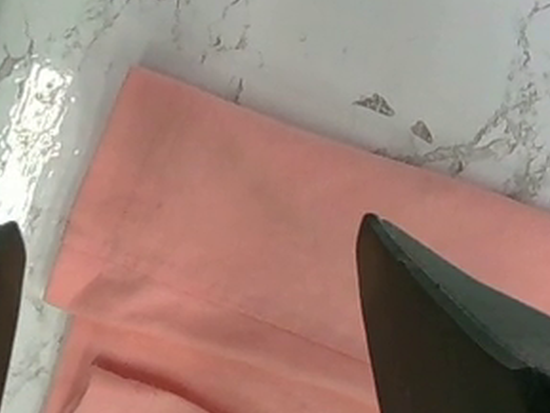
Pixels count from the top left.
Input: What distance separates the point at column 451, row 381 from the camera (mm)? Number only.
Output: 99
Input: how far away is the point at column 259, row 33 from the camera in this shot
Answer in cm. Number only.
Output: 26.2
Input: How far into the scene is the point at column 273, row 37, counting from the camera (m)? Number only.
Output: 0.262
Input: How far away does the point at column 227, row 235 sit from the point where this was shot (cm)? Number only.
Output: 27.2
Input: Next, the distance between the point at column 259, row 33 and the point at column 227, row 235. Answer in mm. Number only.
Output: 73
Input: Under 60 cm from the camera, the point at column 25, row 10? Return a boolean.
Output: True
